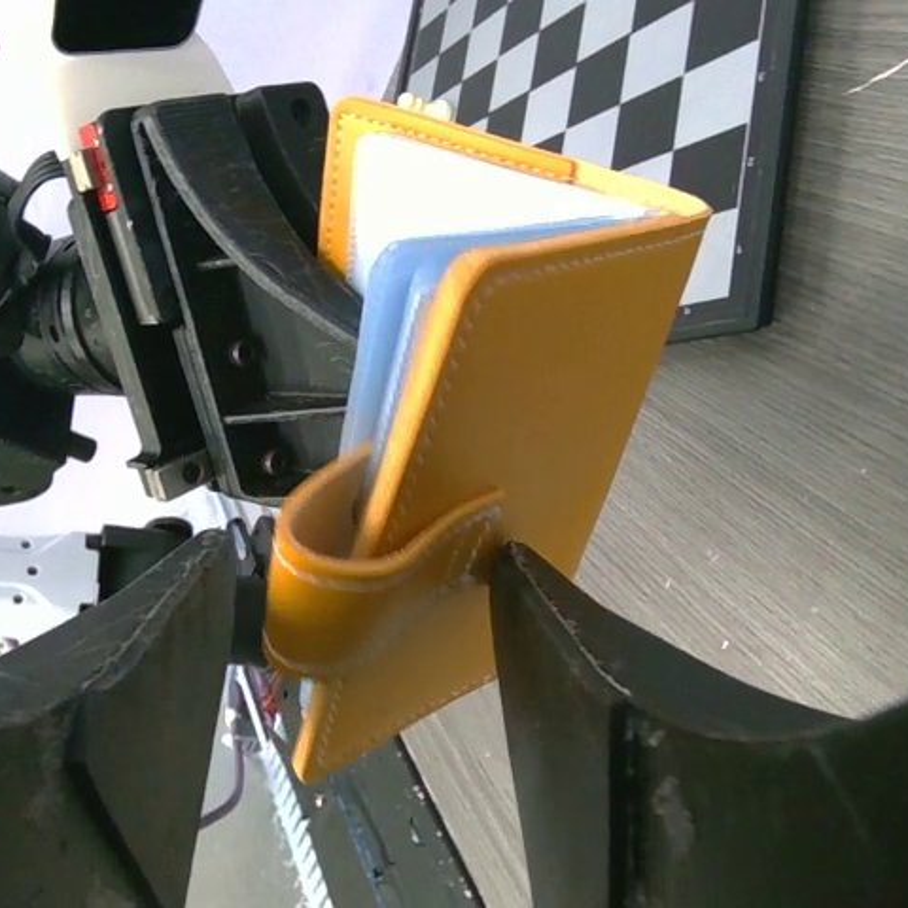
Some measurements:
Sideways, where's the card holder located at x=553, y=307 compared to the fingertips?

2.8 cm right

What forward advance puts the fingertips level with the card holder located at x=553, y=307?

Approx. 1.0 cm

